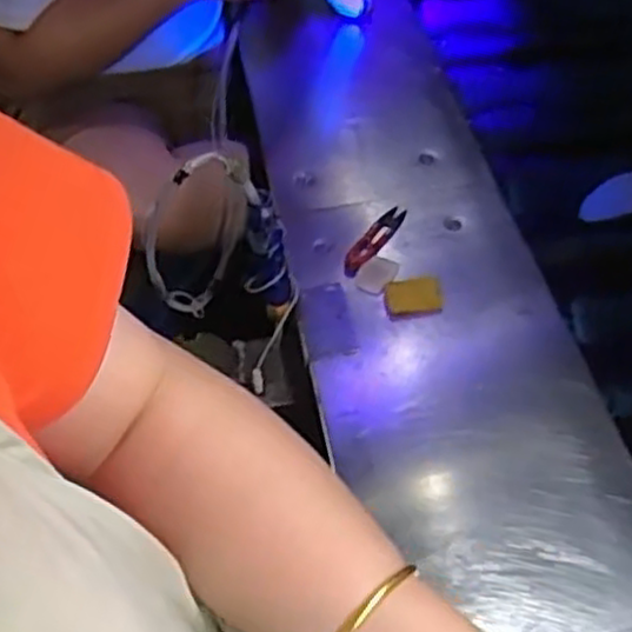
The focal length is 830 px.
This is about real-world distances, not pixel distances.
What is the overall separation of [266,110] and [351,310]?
31.7cm

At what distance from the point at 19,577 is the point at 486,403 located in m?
0.57

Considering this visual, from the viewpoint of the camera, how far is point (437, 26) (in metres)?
1.17

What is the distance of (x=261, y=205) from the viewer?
0.69m

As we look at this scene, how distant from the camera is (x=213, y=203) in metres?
0.90

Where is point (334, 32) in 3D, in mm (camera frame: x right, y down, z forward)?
(25, -377, 1102)

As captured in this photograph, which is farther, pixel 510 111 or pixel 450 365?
pixel 510 111

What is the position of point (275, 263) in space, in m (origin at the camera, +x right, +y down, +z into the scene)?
(-0.037, -0.049, 0.768)

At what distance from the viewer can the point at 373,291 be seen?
80.6cm

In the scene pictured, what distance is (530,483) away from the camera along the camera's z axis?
668mm

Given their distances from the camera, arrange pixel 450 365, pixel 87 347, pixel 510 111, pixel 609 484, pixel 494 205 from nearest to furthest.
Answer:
pixel 87 347
pixel 609 484
pixel 450 365
pixel 494 205
pixel 510 111

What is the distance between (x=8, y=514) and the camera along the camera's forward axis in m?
0.21

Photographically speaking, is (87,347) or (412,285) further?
(412,285)

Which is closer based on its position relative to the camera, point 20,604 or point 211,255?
point 20,604

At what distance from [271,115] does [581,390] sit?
48.8 cm

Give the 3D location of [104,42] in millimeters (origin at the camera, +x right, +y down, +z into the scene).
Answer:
(-272, -352, 1080)

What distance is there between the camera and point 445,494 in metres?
0.66

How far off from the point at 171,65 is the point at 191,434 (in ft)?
3.01

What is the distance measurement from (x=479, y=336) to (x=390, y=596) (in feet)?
1.58

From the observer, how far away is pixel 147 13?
1.03 m

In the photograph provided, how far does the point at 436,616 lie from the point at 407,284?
0.52 metres

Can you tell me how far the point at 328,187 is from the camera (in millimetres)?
923

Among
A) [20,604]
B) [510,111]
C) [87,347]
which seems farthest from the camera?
[510,111]
